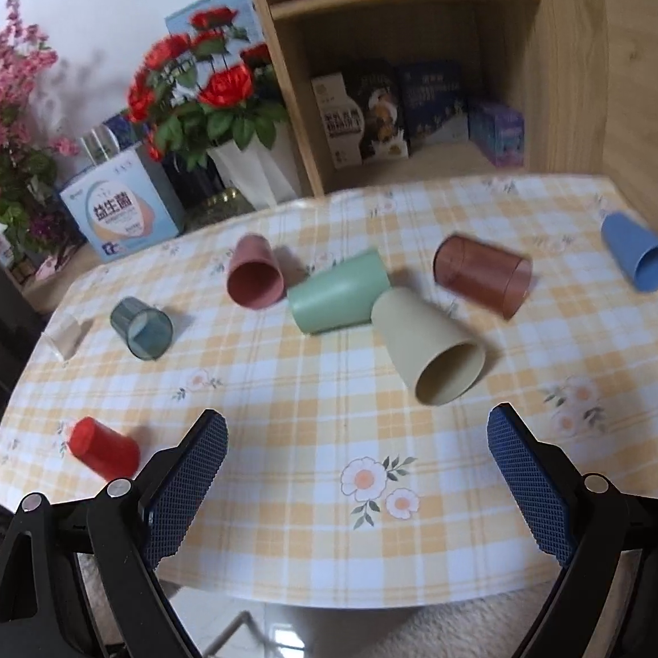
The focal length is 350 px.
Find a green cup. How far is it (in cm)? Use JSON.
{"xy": [340, 299], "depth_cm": 35.3}
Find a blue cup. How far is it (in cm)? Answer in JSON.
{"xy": [637, 259], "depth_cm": 30.4}
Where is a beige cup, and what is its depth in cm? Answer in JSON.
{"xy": [431, 353], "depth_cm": 26.3}
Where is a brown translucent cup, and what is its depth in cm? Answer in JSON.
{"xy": [483, 276], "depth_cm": 33.1}
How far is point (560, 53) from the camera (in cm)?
36.7
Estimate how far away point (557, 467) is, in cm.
7.4
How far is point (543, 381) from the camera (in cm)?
29.4
